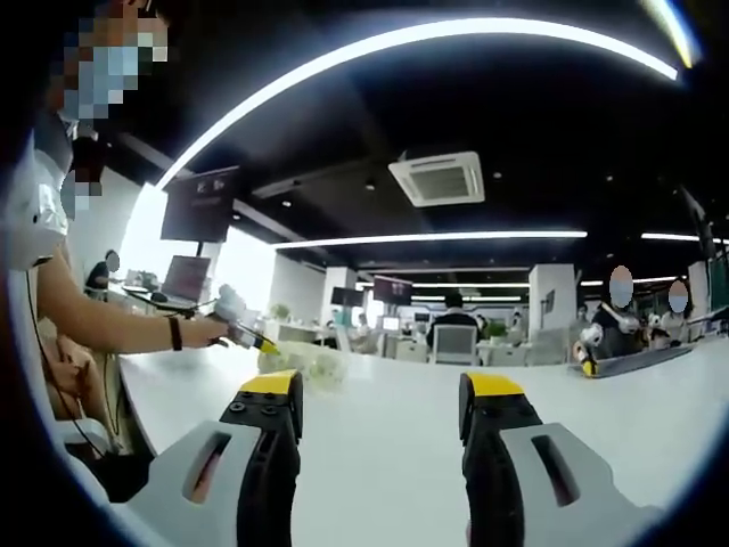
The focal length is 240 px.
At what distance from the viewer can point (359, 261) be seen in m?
6.527

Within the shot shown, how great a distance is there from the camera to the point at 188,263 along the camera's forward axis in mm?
929

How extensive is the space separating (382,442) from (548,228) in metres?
4.583

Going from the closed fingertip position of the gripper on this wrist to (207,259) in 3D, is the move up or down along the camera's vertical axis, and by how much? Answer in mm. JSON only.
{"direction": "up", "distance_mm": 79}

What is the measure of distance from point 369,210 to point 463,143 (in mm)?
2223

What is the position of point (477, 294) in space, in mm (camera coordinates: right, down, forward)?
(2619, 796, 5977)

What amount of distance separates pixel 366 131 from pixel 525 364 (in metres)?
3.413

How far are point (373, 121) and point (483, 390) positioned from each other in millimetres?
2752

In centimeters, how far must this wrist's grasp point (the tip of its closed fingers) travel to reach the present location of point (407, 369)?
88.7

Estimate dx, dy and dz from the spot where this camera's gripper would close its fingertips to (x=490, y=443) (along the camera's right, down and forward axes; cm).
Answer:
(2.4, 0.2, -7.3)

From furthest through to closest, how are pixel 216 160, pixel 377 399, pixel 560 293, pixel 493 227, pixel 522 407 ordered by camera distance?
pixel 560 293 → pixel 493 227 → pixel 216 160 → pixel 377 399 → pixel 522 407

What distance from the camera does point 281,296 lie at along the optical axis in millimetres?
5925

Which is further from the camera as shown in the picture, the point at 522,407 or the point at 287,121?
the point at 287,121

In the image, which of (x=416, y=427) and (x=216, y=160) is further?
(x=216, y=160)

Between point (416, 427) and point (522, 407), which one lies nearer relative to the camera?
point (522, 407)

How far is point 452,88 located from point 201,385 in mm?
2510

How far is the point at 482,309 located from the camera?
5.889m

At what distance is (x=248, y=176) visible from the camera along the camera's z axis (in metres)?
3.487

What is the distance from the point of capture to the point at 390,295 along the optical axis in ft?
11.966

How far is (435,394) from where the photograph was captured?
0.555 meters

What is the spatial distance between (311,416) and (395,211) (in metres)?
3.992

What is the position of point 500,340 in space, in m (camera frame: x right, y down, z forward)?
(1.772, 1.101, 3.072)

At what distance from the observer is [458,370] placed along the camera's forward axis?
0.929m

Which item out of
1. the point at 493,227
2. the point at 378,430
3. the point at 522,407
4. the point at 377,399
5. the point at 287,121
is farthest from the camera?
the point at 493,227

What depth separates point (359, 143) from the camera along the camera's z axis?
2.677m

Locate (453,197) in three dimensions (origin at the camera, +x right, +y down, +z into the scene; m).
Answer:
(0.973, -0.862, 2.939)

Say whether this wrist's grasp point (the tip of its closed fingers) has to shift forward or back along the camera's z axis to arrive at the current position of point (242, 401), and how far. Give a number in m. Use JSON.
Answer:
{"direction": "back", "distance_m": 0.048}
